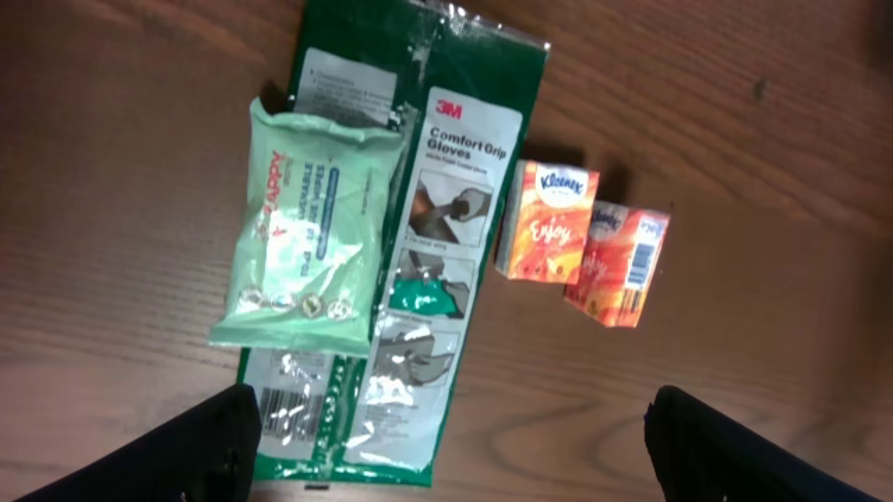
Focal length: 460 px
### teleop check: sideways distance from claw to the long dark green glove pack @ x=420, y=70? Reply in plain English.
0.017 meters to the left to line up with the long dark green glove pack @ x=420, y=70.

### The long dark green glove pack @ x=420, y=70: does the gripper go up or down in its camera picture to point straight at it? Answer in a sentence.
Move up in the image.

### On which side, left or right, of the fingers is the pale green wipes pack @ x=321, y=169? Tell me briefly.
Left, no doubt.

### The pale green wipes pack @ x=321, y=169 — how far ahead of the fingertips along the approach axis? Answer in a sentence.
The pale green wipes pack @ x=321, y=169 is 0.150 meters ahead.

### Do you know how far the fingertips are from the barcode @ x=289, y=409? Tell me briefly.
Around 0.210 meters, I'd say.

